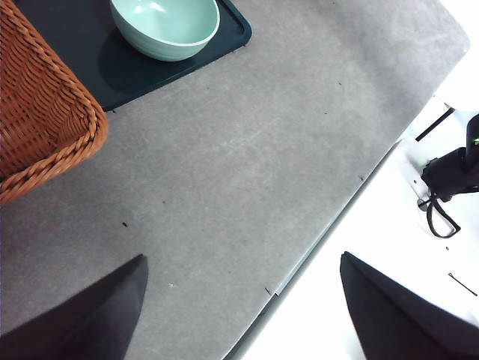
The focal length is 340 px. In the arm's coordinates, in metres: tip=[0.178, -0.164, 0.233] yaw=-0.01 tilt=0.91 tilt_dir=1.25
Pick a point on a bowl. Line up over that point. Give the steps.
Bowl: at (164, 26)
Spot straight below the gripper: (159, 322)
Gap right in the image ≈ -0.036 m
Gap up in the image ≈ 0.338 m
Image right, in the arm's axes = (cos(yaw), sin(yaw)) = (cos(-0.01), sin(-0.01)) = (1.000, -0.010)
Image up, in the arm's axes = (-sin(yaw), cos(yaw)) = (0.010, 1.000)
Move = gap right · image right + gap up · image up = -0.036 · (1.000, -0.010) + 0.338 · (0.010, 1.000) = (-0.033, 0.338) m
New position = tip + move = (0.178, -0.164) + (-0.033, 0.338) = (0.145, 0.174) m
Distance to move = √((-0.033)² + 0.338²) = 0.340 m
Lined up before moving (within 0.02 m)? 0.340 ≥ 0.02, so no
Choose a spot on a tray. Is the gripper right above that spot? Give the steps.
Tray: at (90, 61)
Spot straight below the gripper: (159, 322)
Gap right in the image ≈ -0.105 m
Gap up in the image ≈ 0.253 m
Image right, in the arm's axes = (cos(yaw), sin(yaw)) = (cos(-0.01), sin(-0.01)) = (1.000, -0.010)
Image up, in the arm's axes = (-sin(yaw), cos(yaw)) = (0.010, 1.000)
Move = gap right · image right + gap up · image up = -0.105 · (1.000, -0.010) + 0.253 · (0.010, 1.000) = (-0.102, 0.254) m
New position = tip + move = (0.178, -0.164) + (-0.102, 0.254) = (0.076, 0.090) m
Distance to move = √((-0.102)² + 0.254²) = 0.274 m
Lined up (within 0.02 m)? 0.274 ≥ 0.02, so no
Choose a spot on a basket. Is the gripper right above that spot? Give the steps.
Basket: at (46, 119)
Spot straight below the gripper: (159, 322)
Gap right in the image ≈ -0.125 m
Gap up in the image ≈ 0.162 m
Image right, in the arm's axes = (cos(yaw), sin(yaw)) = (cos(-0.01), sin(-0.01)) = (1.000, -0.010)
Image up, in the arm's axes = (-sin(yaw), cos(yaw)) = (0.010, 1.000)
Move = gap right · image right + gap up · image up = -0.125 · (1.000, -0.010) + 0.162 · (0.010, 1.000) = (-0.123, 0.163) m
New position = tip + move = (0.178, -0.164) + (-0.123, 0.163) = (0.055, -0.001) m
Distance to move = √((-0.123)² + 0.163²) = 0.204 m
Lined up (within 0.02 m)? 0.204 ≥ 0.02, so no
